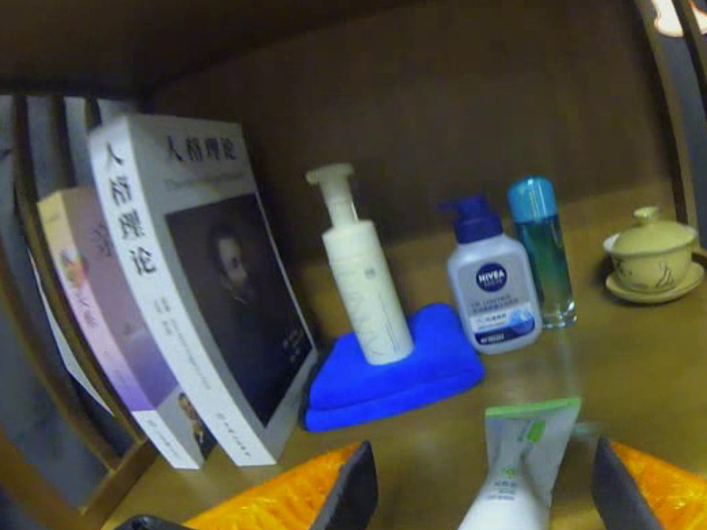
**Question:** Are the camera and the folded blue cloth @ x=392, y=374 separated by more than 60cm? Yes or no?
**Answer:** No

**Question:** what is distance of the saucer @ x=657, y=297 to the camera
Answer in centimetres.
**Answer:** It's about 29.5cm away.

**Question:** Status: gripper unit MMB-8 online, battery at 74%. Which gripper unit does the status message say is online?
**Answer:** The gripper unit online is MMB-8.

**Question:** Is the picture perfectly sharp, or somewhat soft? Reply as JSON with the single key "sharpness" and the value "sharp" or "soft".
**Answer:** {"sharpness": "soft"}

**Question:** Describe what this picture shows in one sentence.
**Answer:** A gripper with orange fingers faces a wooden shelf holding books, several toiletry bottles, a tube, a blue cloth and a small lidded cup.

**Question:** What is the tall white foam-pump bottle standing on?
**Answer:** It is standing on a folded blue cloth.

